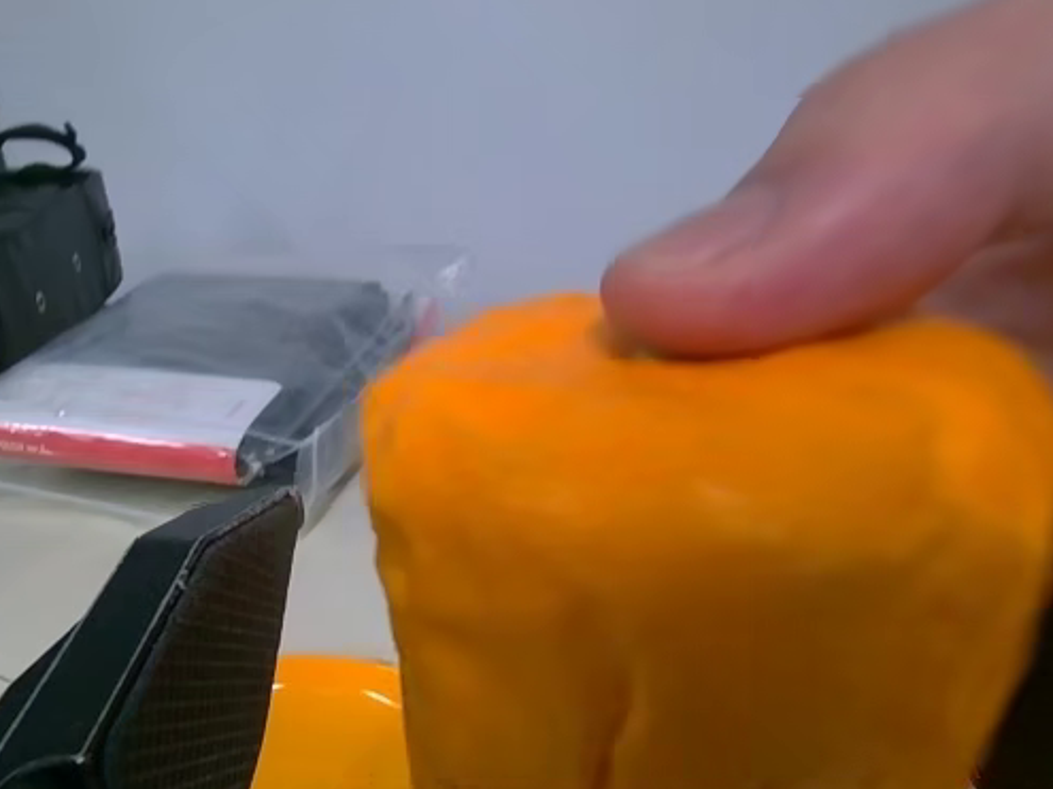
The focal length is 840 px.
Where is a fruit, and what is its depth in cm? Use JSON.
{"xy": [713, 643], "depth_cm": 6.2}
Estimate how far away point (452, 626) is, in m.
0.07
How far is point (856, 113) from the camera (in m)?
0.07
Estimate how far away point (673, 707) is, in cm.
6.5
